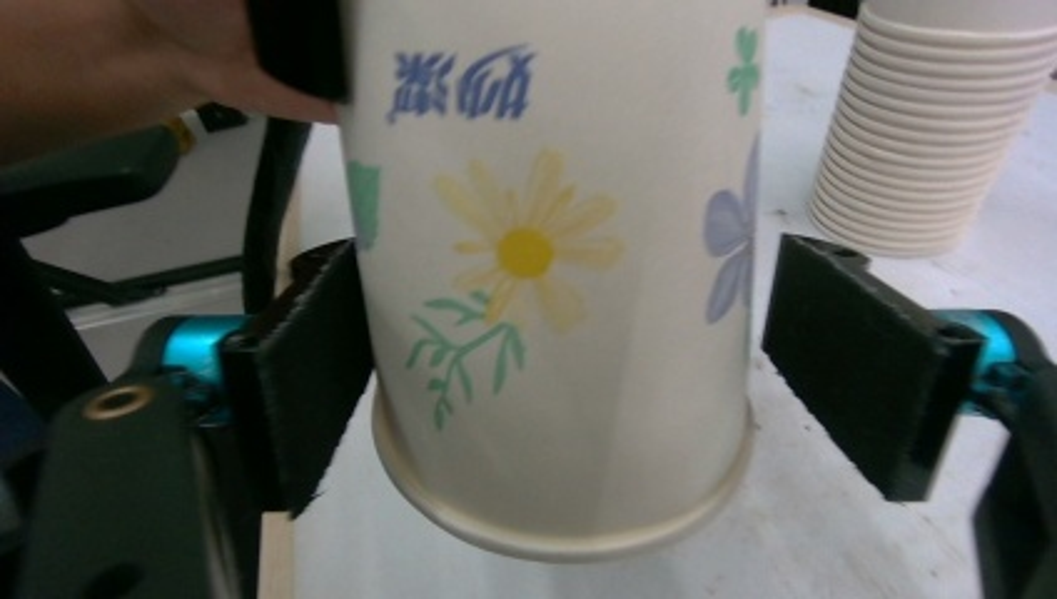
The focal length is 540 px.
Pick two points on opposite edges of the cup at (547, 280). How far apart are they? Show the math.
Actual span ≈ 6.0 cm
Edge pixels: (365, 280), (749, 280)
Span in pixels = 749 − 365 = 384 px
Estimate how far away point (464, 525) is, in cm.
9.3
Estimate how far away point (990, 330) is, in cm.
8.0
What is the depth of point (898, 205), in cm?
24.4
